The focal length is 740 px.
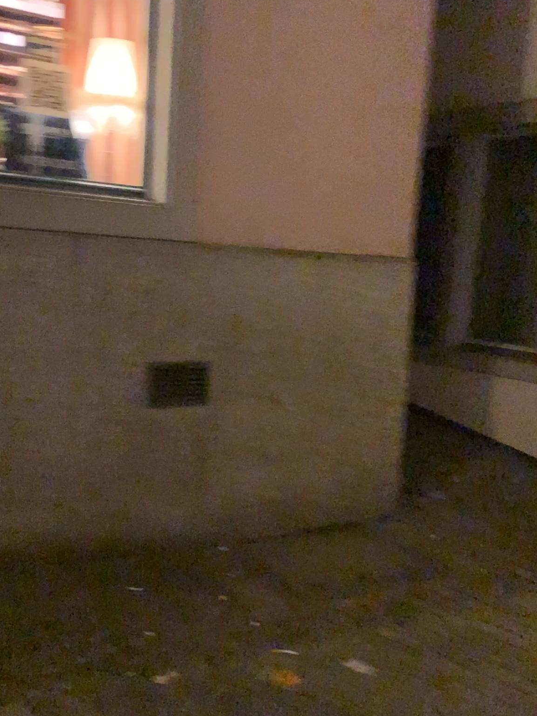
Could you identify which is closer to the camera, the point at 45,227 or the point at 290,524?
the point at 45,227

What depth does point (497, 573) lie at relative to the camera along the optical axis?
3490mm

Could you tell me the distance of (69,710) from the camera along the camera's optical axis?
6.96 feet

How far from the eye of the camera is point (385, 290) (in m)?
3.78

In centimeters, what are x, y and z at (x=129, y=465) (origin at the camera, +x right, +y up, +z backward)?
(-59, -46, -320)

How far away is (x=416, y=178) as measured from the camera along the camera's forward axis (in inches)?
150

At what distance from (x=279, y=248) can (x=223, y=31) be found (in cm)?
96

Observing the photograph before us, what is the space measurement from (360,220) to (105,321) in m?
1.39

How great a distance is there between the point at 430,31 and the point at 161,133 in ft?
4.93

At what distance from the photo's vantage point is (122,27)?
335 centimetres

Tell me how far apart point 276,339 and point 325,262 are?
1.48 ft

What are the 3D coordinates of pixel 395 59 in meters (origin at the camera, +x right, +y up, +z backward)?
(0.62, 1.47, -3.64)

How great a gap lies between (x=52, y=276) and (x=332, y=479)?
5.59 feet

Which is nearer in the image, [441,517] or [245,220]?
[245,220]

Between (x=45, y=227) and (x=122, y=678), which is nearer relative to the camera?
(x=122, y=678)

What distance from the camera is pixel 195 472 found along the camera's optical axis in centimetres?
336

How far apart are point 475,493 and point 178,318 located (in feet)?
7.55

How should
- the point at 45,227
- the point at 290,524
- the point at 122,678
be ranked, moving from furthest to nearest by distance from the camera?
the point at 290,524 → the point at 45,227 → the point at 122,678

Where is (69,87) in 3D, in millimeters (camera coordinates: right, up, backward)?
(-834, 1137, -3146)

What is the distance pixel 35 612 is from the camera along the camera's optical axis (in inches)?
104

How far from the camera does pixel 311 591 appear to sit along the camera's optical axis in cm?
314

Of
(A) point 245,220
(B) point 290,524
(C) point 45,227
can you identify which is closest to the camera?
(C) point 45,227

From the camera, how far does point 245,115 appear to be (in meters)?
3.30
